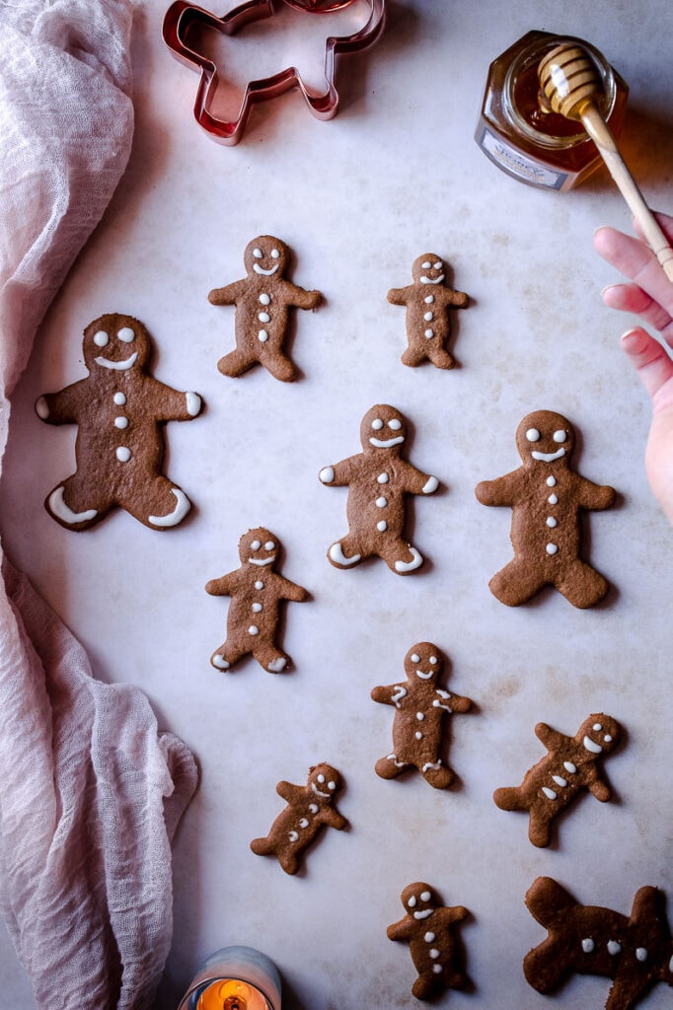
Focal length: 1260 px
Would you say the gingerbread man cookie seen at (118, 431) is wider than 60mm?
Yes
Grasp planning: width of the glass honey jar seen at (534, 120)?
Roughly 74mm
